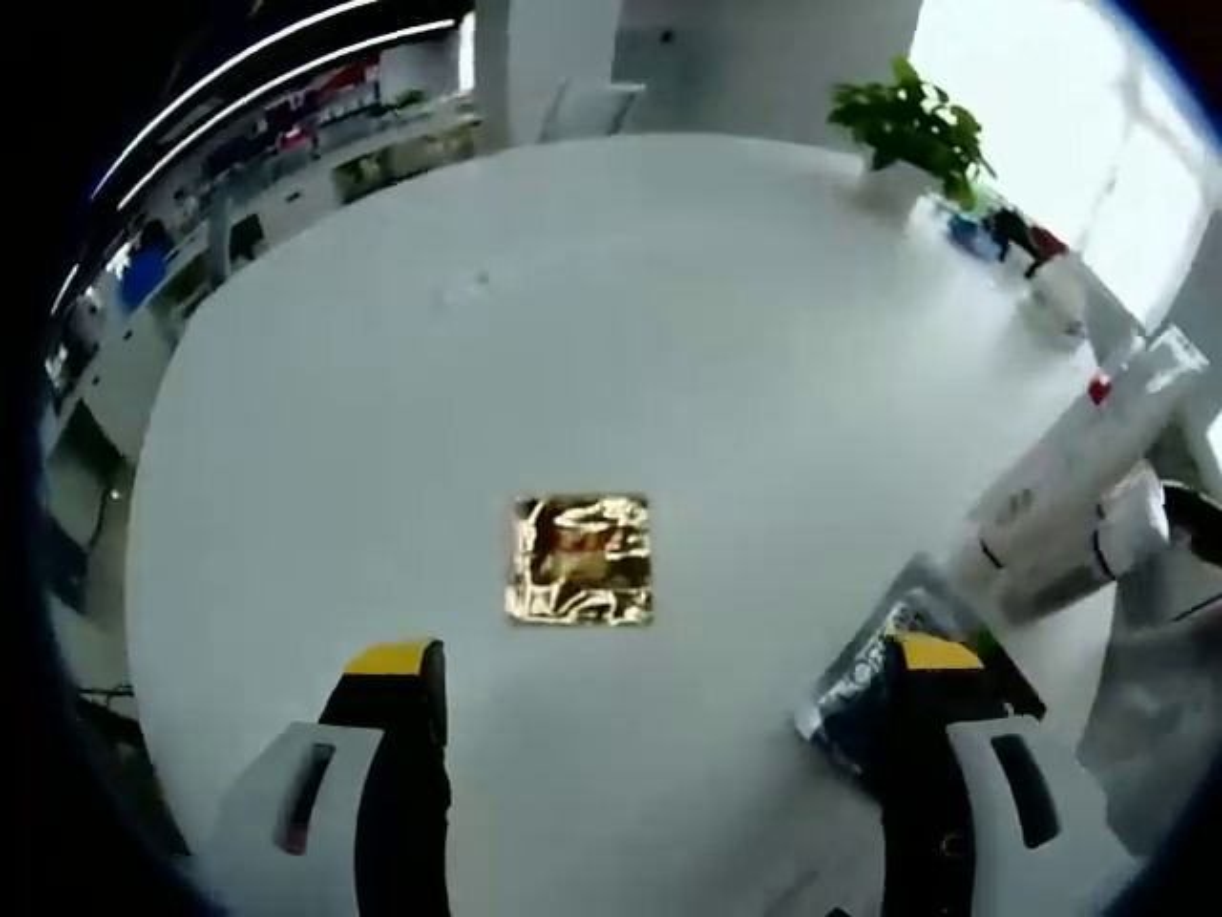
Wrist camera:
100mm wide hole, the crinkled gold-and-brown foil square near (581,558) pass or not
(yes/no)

Yes.

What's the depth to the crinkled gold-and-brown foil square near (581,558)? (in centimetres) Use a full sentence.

Along the camera's viewing axis, the crinkled gold-and-brown foil square near (581,558) is 17.7cm out.

